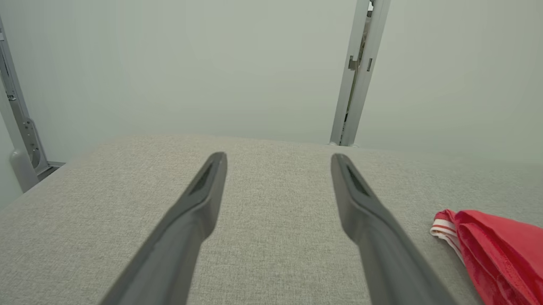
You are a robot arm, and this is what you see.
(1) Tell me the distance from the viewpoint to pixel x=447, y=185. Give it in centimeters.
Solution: 38.9 centimeters
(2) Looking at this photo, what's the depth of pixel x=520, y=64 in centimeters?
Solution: 68.7 centimeters
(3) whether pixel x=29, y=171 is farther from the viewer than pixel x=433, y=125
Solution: nope
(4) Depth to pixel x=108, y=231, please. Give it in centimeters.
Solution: 26.6 centimeters
